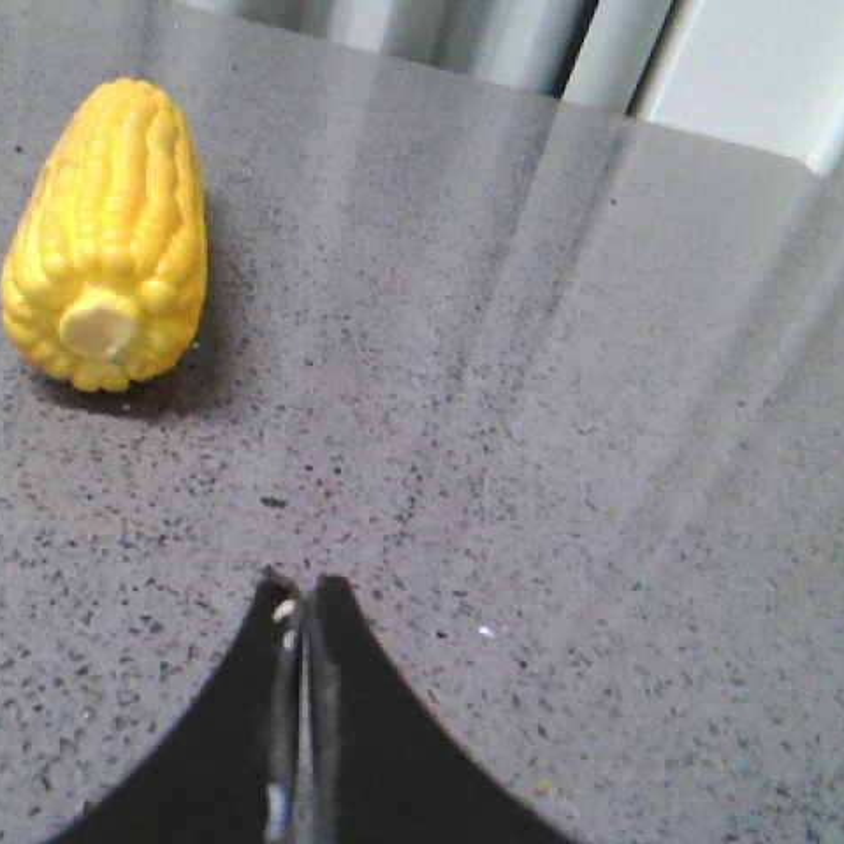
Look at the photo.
Compared with the fingertips, the corn near (106, 268) sits off to the side by 45 mm left.
In the camera picture, the vertical way to aim at the corn near (106, 268) is up.
Only counting the approach direction, the corn near (106, 268) is forward of the fingertip plane by 100 mm.
